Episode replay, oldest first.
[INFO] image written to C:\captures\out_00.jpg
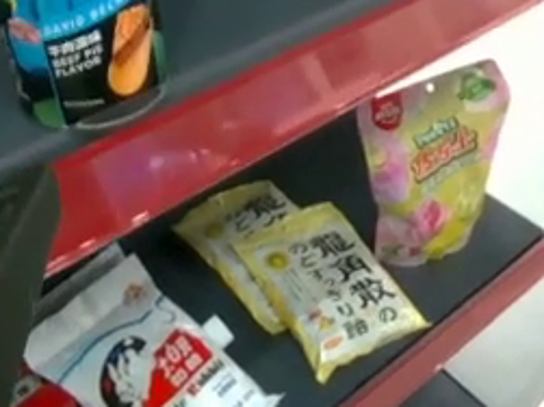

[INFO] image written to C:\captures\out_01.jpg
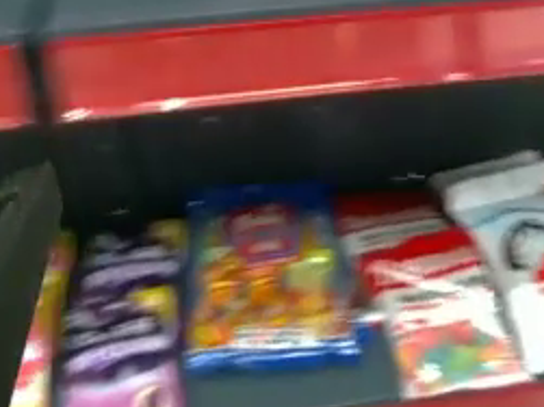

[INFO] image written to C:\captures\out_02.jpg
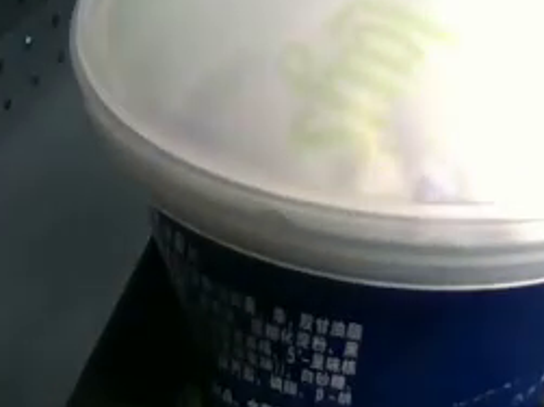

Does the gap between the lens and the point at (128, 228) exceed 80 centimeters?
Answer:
Nope.
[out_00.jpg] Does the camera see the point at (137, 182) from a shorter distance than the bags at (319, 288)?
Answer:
Yep.
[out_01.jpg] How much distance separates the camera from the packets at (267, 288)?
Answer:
From where the picture was taken, the packets at (267, 288) is about 70 centimeters away.
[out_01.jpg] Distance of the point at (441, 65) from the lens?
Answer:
The point at (441, 65) sits 38 centimeters from the camera.
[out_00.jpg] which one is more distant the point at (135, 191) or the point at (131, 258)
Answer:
Of the point at (135, 191) and the point at (131, 258), the one sitting further away is the point at (131, 258).
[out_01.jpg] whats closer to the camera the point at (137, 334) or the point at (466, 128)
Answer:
Measured from the camera, the closer of the point at (137, 334) and the point at (466, 128) is the point at (137, 334).
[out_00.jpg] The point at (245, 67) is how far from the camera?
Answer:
The point at (245, 67) is at a depth of 33 centimeters.
